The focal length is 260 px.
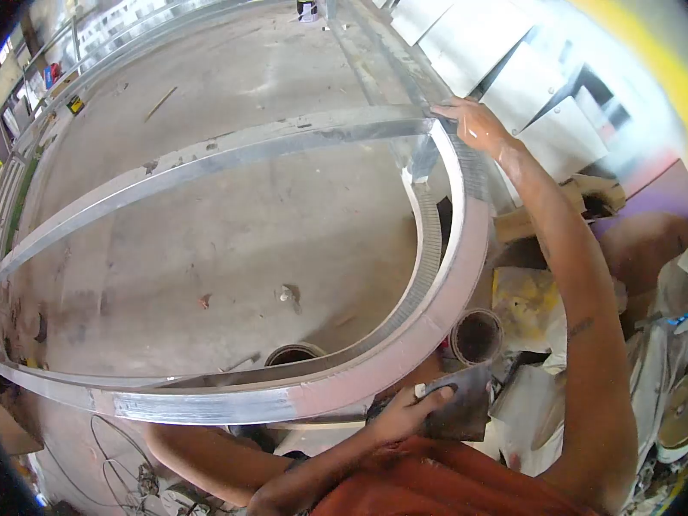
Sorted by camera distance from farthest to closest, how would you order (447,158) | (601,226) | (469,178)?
(601,226) → (447,158) → (469,178)

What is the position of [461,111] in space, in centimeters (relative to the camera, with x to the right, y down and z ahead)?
(19.0, -23.9, 35.1)

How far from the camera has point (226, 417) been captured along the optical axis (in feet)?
0.915

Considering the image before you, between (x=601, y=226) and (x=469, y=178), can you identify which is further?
(x=601, y=226)

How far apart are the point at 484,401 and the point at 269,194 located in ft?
2.907

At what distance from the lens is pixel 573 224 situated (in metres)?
0.232

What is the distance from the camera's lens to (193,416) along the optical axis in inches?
10.84

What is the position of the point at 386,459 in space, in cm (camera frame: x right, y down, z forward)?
(5.4, 28.2, 28.5)

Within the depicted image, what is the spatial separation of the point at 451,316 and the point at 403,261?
0.573 meters

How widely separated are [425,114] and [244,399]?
0.559 m

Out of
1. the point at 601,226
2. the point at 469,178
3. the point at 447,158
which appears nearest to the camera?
the point at 469,178

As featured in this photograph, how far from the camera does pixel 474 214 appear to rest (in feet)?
1.205

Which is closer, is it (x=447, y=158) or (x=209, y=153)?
(x=209, y=153)

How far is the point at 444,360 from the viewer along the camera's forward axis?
0.663m

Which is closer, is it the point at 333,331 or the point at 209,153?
the point at 209,153

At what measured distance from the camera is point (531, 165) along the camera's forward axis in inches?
11.56

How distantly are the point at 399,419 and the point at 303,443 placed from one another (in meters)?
0.606

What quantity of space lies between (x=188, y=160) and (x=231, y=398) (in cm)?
39.1

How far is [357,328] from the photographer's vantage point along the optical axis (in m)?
0.818

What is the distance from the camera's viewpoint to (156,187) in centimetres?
40.0

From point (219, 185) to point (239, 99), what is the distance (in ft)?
1.826

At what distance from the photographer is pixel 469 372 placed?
27.4cm

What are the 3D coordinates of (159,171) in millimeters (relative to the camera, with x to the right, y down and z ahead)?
(-344, -154, 380)
